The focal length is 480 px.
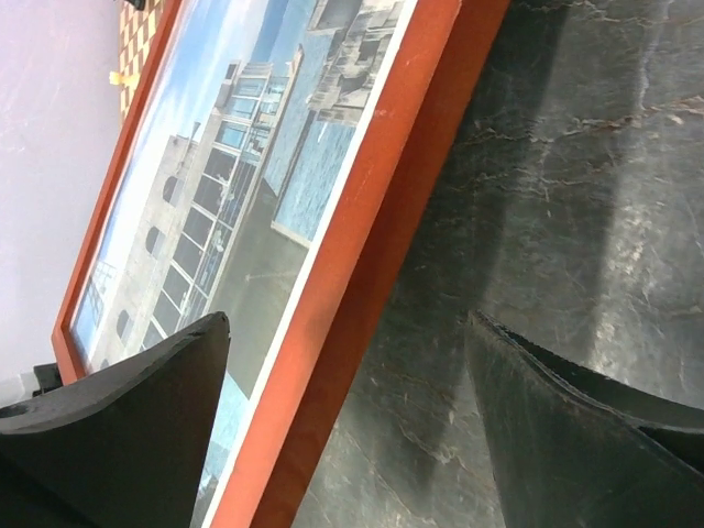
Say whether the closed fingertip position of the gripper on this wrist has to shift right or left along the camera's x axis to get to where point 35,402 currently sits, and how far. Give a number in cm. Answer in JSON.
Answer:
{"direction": "left", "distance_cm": 5.1}

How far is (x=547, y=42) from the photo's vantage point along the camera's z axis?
18.3 cm

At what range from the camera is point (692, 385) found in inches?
5.77

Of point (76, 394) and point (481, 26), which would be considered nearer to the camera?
point (76, 394)

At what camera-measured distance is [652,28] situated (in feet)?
0.503

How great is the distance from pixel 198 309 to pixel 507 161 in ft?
0.566

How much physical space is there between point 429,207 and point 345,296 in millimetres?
108

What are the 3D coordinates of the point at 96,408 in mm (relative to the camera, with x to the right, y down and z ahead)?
(-40, 23, 74)

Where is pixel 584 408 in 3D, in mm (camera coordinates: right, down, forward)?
(37, 23, 74)

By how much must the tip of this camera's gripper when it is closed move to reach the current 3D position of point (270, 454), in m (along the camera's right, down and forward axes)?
(-0.024, 0.044, 0.003)

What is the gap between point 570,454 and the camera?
0.258 feet

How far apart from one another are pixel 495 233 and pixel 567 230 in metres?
0.032

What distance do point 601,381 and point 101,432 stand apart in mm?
88

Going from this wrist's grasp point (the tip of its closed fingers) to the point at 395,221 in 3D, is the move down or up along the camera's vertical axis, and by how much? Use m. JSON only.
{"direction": "up", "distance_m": 0.031}

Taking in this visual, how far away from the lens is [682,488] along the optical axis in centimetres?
5.4

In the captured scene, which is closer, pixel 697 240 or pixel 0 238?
pixel 697 240

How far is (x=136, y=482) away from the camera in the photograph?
86mm

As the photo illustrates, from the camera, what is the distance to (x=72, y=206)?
32.01 inches

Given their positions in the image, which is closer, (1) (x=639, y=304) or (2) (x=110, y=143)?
(1) (x=639, y=304)

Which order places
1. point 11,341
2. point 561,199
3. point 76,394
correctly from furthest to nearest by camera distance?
point 11,341 → point 561,199 → point 76,394

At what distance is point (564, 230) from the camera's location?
0.590 ft

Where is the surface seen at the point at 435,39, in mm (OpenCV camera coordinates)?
(25, -67, 141)

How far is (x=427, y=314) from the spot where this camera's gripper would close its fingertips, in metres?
0.099

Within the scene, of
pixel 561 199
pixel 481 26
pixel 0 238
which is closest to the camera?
pixel 481 26

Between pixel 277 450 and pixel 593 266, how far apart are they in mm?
127

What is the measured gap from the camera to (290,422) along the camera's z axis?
149 millimetres

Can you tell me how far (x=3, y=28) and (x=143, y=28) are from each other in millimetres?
268
